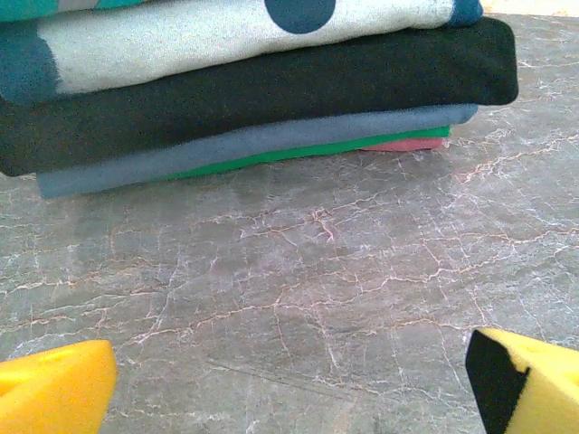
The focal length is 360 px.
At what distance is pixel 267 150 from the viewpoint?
184mm

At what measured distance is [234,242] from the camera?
0.193 metres

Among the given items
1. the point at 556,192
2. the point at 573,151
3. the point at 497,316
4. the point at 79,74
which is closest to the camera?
the point at 79,74

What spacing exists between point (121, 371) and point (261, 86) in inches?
5.47

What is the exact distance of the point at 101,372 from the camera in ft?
0.285

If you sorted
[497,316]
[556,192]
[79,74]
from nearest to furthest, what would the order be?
[79,74] → [497,316] → [556,192]

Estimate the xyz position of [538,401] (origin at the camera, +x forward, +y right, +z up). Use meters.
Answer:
(0.067, 0.049, -0.035)

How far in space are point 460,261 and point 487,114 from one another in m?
0.136

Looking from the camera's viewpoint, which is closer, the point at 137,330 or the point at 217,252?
the point at 137,330

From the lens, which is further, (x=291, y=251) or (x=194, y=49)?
(x=291, y=251)

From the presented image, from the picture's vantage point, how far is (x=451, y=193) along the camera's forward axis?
21.0 centimetres

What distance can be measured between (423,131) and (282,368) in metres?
0.152

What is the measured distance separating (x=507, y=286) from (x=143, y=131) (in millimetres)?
189

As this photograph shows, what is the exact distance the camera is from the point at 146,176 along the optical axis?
7.43 inches

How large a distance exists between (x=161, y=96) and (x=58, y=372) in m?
0.119

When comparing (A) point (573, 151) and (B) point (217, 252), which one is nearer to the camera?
(B) point (217, 252)

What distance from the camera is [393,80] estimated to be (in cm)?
16.5

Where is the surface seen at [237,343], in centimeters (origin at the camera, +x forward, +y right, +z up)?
(15.9, -2.1, -5.6)

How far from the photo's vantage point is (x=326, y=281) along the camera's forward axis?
0.177m

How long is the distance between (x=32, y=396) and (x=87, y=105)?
0.417ft

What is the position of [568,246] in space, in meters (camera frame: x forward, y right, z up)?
(0.186, 0.149, -0.015)

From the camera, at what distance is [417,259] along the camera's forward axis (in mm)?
183

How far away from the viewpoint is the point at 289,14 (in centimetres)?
14.7
